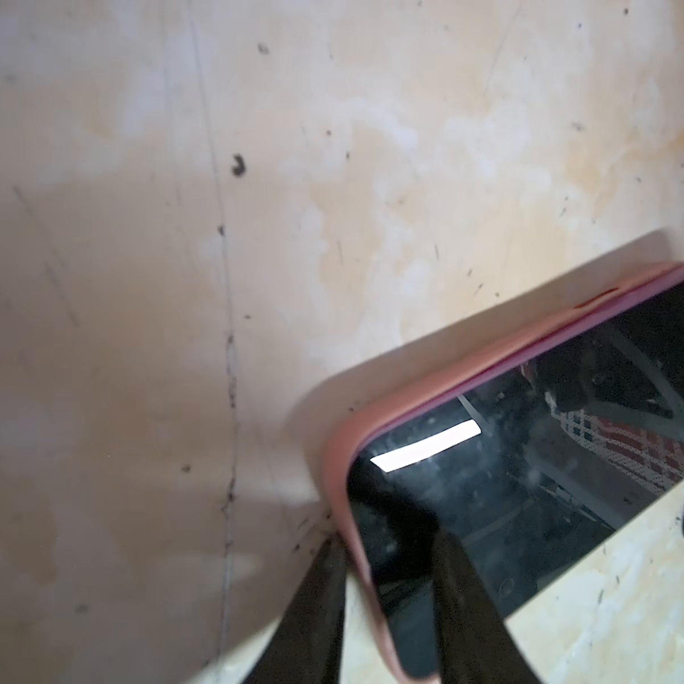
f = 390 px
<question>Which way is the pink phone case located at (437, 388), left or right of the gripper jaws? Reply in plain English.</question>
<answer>Measured against the claw, the pink phone case located at (437, 388) lies right.</answer>
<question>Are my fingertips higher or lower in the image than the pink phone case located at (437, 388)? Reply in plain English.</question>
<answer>The fingertips are lower in the image.</answer>
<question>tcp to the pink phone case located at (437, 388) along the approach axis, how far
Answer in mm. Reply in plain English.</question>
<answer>Looking down the gripper's axis, the fingertips are behind the pink phone case located at (437, 388) by 19 millimeters.</answer>
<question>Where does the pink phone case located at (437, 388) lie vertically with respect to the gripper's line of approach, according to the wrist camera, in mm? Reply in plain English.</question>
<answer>On the wrist cam picture, the pink phone case located at (437, 388) is away from where the fingers aim, vertically, by 34 millimeters up.</answer>
